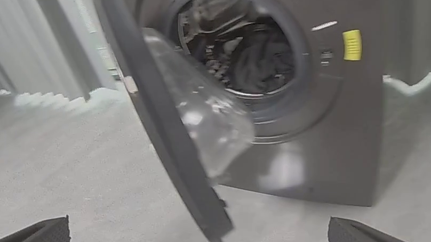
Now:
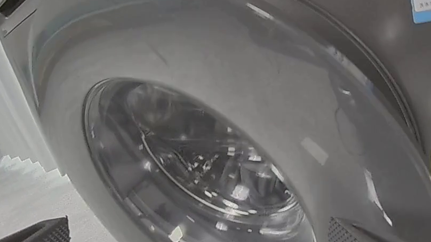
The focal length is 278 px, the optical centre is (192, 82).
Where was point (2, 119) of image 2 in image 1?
[22, 59]
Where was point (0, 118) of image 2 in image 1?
[20, 58]
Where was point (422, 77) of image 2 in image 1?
out of view
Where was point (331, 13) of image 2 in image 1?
out of view
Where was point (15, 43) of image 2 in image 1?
out of view
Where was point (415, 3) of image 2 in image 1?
out of view
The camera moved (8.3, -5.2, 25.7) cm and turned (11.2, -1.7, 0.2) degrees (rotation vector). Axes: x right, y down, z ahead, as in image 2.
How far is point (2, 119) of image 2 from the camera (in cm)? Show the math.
Same point in image 1: (22, 59)
Lens distortion: too large to triangulate
Depth ≈ 167.3 cm
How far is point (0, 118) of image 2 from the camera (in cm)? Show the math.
Same point in image 1: (20, 58)
Lens distortion: too large to triangulate
Depth ≈ 168.0 cm
